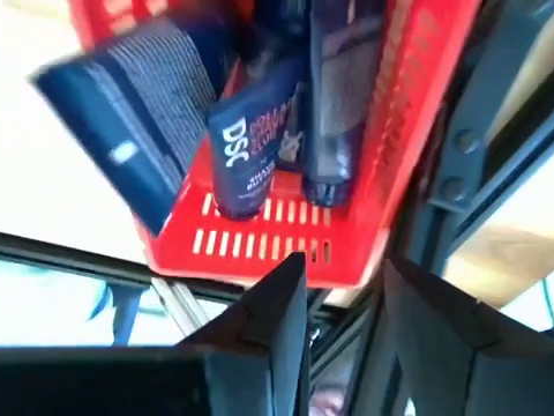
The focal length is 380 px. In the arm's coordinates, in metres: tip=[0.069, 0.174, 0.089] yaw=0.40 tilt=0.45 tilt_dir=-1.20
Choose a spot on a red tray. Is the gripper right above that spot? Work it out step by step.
Red tray: pixel (409, 105)
Going straight down, the gripper lands at: (342, 130)
Gap right in the image ≈ 0.020 m
Gap up in the image ≈ 0.023 m
Image right, in the arm's axes = (cos(yaw), sin(yaw)) = (cos(0.40), sin(0.40)) = (0.921, 0.389)
Image up, in the arm's axes = (-sin(yaw), cos(yaw)) = (-0.389, 0.921)
Move = gap right × image right + gap up × image up = 0.020 × (0.921, 0.389) + 0.023 × (-0.389, 0.921) = (0.009, 0.029) m
Target = tip + move = (0.069, 0.174) + (0.009, 0.029) = (0.078, 0.203) m
Distance to move = √(0.009² + 0.029²) = 0.030 m
Lined up (within 0.02 m)? 0.030 ≥ 0.02, so no
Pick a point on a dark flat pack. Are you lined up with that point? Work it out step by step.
Dark flat pack: pixel (133, 116)
Going straight down, the gripper lands at: (342, 130)
Gap right in the image ≈ -0.051 m
Gap up in the image ≈ 0.046 m
Image right, in the arm's axes = (cos(yaw), sin(yaw)) = (cos(0.40), sin(0.40)) = (0.921, 0.389)
Image up, in the arm's axes = (-sin(yaw), cos(yaw)) = (-0.389, 0.921)
Move = gap right × image right + gap up × image up = -0.051 × (0.921, 0.389) + 0.046 × (-0.389, 0.921) = (-0.065, 0.023) m
Target = tip + move = (0.069, 0.174) + (-0.065, 0.023) = (0.004, 0.197) m
Distance to move = √((-0.065)² + 0.023²) = 0.069 m
Lined up (within 0.02 m)? 0.069 ≥ 0.02, so no
